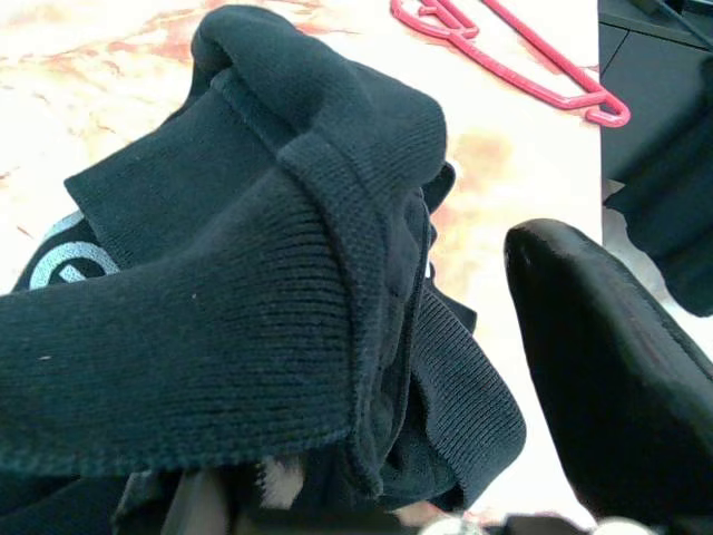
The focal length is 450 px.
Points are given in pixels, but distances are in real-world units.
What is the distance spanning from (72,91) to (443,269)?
0.240 metres

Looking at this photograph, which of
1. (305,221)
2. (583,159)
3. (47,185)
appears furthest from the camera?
(583,159)

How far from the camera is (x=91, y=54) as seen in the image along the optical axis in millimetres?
293

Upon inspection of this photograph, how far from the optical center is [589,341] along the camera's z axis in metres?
0.070

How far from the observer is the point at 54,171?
0.222m

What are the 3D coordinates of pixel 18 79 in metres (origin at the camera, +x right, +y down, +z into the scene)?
(-0.201, -0.110, 0.266)

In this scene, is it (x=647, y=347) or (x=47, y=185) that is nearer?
(x=647, y=347)

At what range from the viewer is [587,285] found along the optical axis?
0.071m

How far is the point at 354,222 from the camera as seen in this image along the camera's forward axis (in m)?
0.063

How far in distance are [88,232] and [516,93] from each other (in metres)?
0.298

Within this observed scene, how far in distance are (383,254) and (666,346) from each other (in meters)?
0.041

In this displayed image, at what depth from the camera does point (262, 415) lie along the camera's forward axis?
0.055m

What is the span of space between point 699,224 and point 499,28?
0.746 meters

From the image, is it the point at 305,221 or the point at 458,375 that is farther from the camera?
the point at 458,375

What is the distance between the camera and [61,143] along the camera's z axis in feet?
0.772

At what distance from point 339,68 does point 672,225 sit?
1060 mm

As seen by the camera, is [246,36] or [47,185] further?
[47,185]

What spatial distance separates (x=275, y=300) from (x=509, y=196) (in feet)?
0.721

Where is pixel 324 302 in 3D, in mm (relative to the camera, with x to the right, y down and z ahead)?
(-4, 5, 60)

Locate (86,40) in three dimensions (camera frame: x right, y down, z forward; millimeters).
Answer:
(-183, -151, 302)

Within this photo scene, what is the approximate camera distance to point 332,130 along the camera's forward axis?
7.0 centimetres

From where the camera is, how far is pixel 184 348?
56 millimetres

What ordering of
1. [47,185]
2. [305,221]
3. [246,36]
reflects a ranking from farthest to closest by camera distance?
[47,185], [246,36], [305,221]
